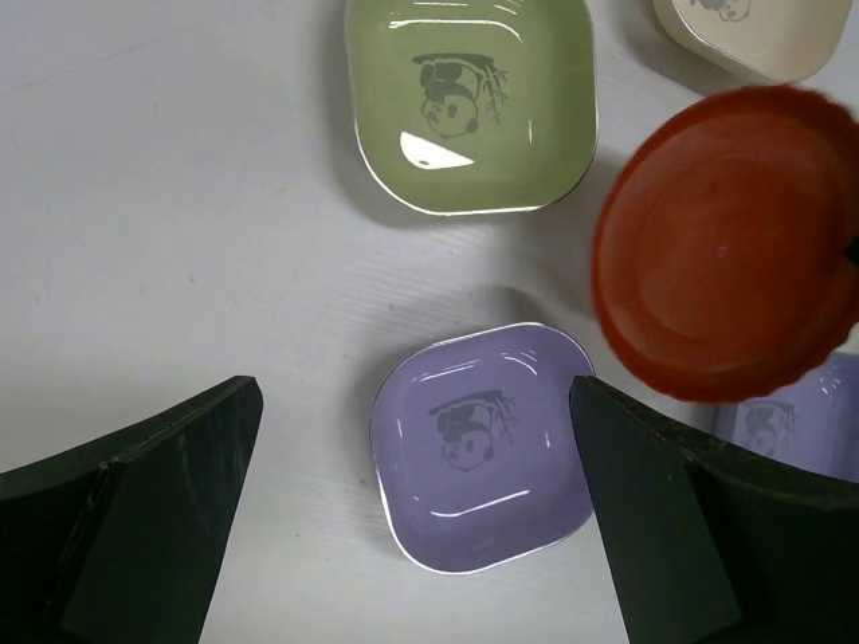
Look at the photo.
Question: how far sideways is the green plate at pixel 470,108 from the tool tip
(Unit: inches) Reply in plain English.
Answer: Something like 1.1 inches right.

Question: What's the camera's distance to the green plate at pixel 470,108, in inches? Reply in plain English.
Answer: Maybe 12.5 inches.

